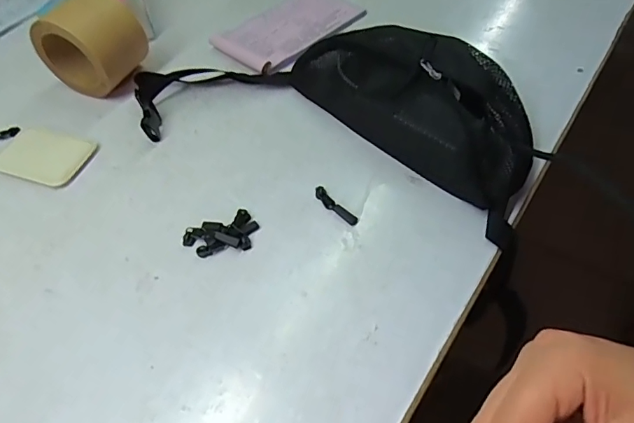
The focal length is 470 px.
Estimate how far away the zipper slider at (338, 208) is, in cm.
44.8
